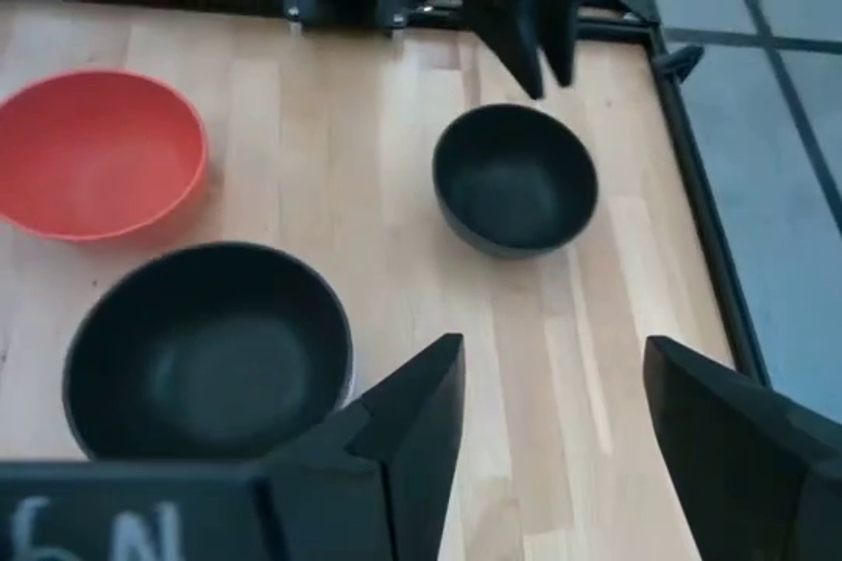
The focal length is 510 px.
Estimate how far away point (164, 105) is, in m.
0.410
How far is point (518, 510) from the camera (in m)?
0.417
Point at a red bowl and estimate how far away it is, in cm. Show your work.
Position in the image: (102, 130)
Edges: (103, 70), (103, 239)
Apparent span = 239 - 70 = 169 px
Physical span ≈ 13.3 cm
Depth = focal length · physical span / apparent span = 510 · 13.3 / 169 = 40.1 cm
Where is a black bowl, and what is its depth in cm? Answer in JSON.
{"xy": [209, 357], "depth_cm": 36.0}
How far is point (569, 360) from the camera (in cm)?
47.5
